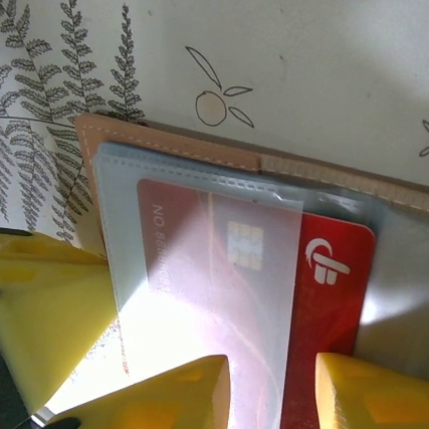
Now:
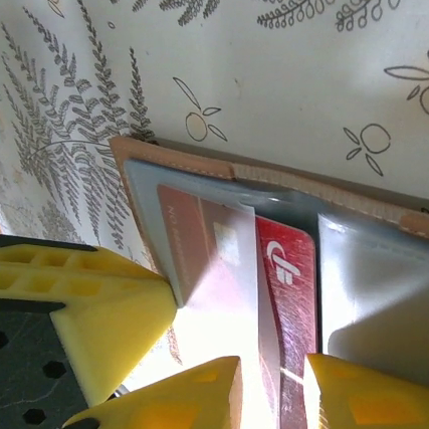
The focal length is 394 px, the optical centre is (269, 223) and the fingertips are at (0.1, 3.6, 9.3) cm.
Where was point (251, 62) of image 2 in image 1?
[308, 36]
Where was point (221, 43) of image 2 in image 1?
[268, 10]
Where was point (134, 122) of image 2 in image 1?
[114, 98]
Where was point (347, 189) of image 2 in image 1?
[416, 189]
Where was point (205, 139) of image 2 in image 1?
[222, 123]
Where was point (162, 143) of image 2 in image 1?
[154, 126]
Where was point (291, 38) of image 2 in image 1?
[373, 11]
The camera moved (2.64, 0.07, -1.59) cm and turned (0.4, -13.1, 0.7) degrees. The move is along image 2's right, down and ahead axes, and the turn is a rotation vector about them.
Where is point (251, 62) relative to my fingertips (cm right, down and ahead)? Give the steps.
Match in image 1: (308, 36)
Lens distortion: small
With the camera's turn undone = (308, 36) rotated by (-0.4, 13.1, -0.7) degrees = (400, 29)
Parallax in x = 400 - 251 = 149 px
Pixels from centre = 400 - 269 = 131 px
Depth = (focal length * move right - pixels from centre * move ahead) / parallax = (394 * 2.64 - 131 * (-1.59)) / 149 = (1040.16 - (-208.29)) / 149 = 1248.45 / 149 = 8.4 cm
Right of the camera = (x - centre x) * depth / focal length = (251 - 269) * 8.4 / 394 = -0.4 cm
Down from the camera = (y - centre y) * depth / focal length = (62 - 223) * 8.4 / 394 = -3.4 cm
Offset = (right, down, depth) - fingertips = (-0.4, -3.4, 8.4) - (0.1, 3.6, 9.3) = (-0.5, -7.0, -0.9) cm
Between the fingers? no
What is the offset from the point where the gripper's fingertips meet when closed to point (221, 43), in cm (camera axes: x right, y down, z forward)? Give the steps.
Match in image 1: (268, 10)
Lens distortion: small
With the camera's turn undone = (268, 10) rotated by (-0.4, 13.1, -0.7) degrees = (357, 8)
Parallax in x = 357 - 221 = 136 px
Pixels from centre = 357 - 269 = 88 px
Depth = (focal length * move right - pixels from centre * move ahead) / parallax = (394 * 2.64 - 88 * (-1.59)) / 136 = (1040.16 - (-139.92)) / 136 = 1180.08 / 136 = 8.7 cm
Right of the camera = (x - centre x) * depth / focal length = (221 - 269) * 8.7 / 394 = -1.1 cm
Down from the camera = (y - centre y) * depth / focal length = (43 - 223) * 8.7 / 394 = -4.0 cm
Offset = (right, down, depth) - fingertips = (-1.1, -4.0, 8.7) - (0.1, 3.6, 9.3) = (-1.2, -7.6, -0.6) cm
Between the fingers? no
